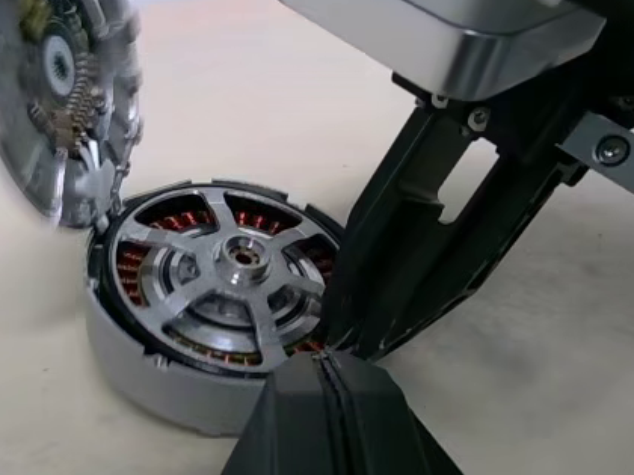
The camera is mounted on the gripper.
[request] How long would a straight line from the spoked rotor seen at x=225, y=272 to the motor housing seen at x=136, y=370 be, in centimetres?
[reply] Just about 3.7 cm.
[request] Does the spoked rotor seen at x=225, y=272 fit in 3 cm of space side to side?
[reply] nope
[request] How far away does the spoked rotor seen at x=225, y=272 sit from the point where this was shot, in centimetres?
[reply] It's roughly 17.1 cm from the lens.
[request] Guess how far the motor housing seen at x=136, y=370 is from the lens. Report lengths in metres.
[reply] It's about 0.159 m away.
